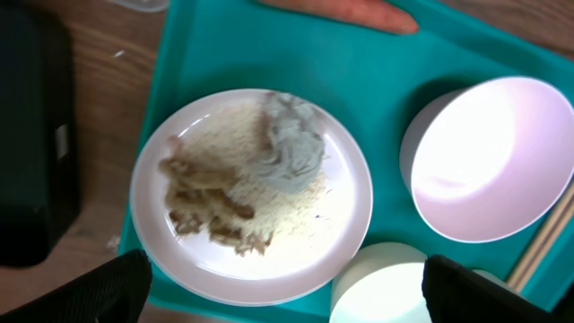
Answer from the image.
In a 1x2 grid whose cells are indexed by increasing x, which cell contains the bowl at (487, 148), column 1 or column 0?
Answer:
column 1
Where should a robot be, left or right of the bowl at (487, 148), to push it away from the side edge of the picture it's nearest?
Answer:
right
